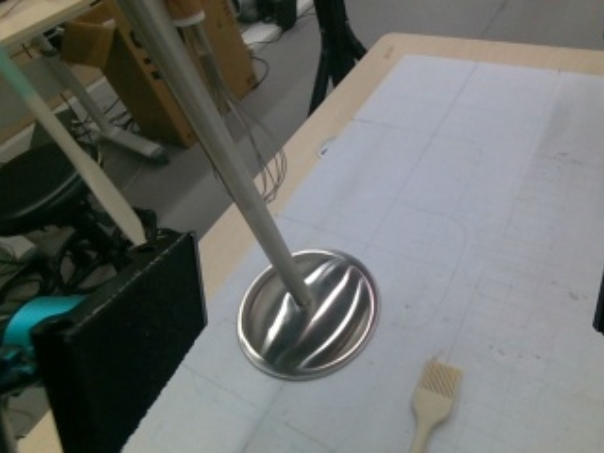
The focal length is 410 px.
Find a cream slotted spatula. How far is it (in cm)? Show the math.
Location: (436, 385)
Edges: (412, 402), (448, 414)
Apparent span = sqrt((448 - 412)^2 + (414 - 402)^2) = 38 px
Real span ≈ 3.0 cm
Distance = focal length * real span / apparent span = 410 * 3.0 / 38 = 32.4 cm
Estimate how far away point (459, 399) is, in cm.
34.3
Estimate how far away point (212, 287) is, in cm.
45.9
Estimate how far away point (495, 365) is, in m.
0.355
